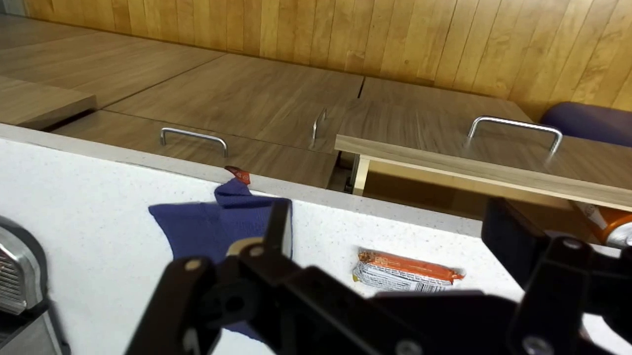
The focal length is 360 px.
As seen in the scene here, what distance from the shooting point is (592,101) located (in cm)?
114.8

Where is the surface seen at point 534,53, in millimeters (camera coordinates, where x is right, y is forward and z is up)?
(663, 1112, 381)

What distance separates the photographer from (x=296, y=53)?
1.249m

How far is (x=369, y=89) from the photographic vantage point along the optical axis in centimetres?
102.4

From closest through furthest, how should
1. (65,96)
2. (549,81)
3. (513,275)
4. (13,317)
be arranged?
(513,275), (13,317), (65,96), (549,81)

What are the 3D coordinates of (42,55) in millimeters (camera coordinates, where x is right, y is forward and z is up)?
(-738, 968, 327)

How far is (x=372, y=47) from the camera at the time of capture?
1.193 m

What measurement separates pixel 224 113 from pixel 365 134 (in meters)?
0.389

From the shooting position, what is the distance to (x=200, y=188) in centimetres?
43.2

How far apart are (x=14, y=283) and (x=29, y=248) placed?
2.35 inches

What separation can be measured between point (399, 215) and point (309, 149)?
0.889 feet

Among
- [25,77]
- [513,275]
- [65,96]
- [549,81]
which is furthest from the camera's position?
[549,81]

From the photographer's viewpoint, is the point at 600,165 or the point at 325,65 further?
the point at 325,65

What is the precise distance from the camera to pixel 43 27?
126.8 cm

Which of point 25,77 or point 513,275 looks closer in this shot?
point 513,275

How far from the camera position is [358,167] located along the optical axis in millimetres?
457

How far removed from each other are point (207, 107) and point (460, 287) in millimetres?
598

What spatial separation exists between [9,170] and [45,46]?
78.5cm

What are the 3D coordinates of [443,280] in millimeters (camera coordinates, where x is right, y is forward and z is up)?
(143, 414, -118)

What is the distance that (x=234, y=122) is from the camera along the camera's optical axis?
2.348 feet

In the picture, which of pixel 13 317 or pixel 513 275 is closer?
pixel 513 275

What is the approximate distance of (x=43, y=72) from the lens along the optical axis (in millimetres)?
850

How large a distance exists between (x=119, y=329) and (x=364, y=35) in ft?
3.414
